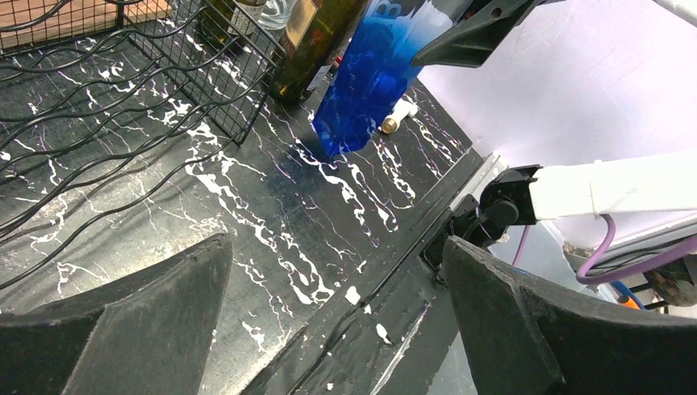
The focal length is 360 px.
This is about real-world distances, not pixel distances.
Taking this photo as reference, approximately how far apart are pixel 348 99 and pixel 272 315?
0.800 feet

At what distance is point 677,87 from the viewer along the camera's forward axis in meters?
0.54

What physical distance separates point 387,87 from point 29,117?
0.34 metres

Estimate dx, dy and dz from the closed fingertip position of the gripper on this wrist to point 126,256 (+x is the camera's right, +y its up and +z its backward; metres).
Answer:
(-0.188, -0.031, -0.160)

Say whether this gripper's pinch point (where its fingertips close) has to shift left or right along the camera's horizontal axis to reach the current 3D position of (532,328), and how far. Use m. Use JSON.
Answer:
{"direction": "right", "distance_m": 0.046}

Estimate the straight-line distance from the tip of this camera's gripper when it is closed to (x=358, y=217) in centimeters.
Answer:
32.8

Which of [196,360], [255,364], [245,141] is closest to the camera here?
[196,360]

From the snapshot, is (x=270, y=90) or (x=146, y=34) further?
(x=270, y=90)

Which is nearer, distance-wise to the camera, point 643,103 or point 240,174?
point 240,174

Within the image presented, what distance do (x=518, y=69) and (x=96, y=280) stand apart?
71.3 cm

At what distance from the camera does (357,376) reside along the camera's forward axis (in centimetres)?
37.4

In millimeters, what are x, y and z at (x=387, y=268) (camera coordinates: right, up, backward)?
(60, -88, -466)

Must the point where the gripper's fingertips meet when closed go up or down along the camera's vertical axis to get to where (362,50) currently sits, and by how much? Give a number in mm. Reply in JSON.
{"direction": "up", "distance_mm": 168}

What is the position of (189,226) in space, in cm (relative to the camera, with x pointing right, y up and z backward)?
(-15.1, -2.5, -35.1)

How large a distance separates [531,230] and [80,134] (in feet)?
2.42

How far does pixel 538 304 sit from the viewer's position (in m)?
0.08

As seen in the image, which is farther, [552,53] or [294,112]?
[552,53]

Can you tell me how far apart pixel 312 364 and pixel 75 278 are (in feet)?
0.74

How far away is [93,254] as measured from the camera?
11.69 inches

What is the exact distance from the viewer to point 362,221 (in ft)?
1.56

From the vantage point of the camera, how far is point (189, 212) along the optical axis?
35.7cm

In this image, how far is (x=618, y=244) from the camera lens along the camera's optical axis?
2.246 ft

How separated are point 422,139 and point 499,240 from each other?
0.763ft

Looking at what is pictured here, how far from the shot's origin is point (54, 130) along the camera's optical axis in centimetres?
32.5

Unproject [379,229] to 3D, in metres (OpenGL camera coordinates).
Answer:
(0.051, -0.038, -0.487)

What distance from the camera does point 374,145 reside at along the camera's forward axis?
0.57m

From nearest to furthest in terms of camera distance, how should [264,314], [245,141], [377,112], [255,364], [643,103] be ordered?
[255,364] → [264,314] → [377,112] → [245,141] → [643,103]
